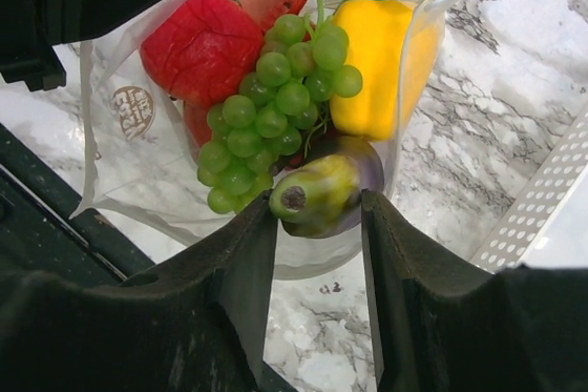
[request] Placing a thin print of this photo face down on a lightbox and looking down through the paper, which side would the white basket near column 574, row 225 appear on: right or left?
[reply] left
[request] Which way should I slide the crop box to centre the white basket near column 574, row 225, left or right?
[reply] right
